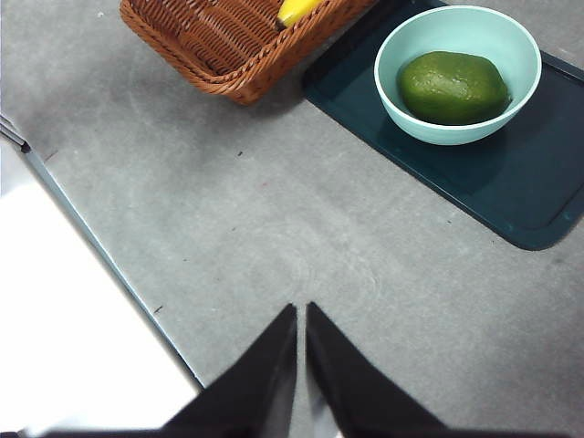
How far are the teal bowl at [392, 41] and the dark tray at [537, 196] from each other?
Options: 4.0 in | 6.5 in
6.5 in

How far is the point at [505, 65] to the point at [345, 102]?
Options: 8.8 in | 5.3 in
5.3 in

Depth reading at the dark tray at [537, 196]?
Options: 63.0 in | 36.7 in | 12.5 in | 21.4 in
12.5 in

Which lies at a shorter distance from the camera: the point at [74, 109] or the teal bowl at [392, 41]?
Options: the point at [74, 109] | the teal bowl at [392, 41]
the teal bowl at [392, 41]

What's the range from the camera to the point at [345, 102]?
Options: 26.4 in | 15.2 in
15.2 in

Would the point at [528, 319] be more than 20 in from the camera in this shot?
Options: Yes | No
No

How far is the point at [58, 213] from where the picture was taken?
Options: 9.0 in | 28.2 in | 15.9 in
15.9 in

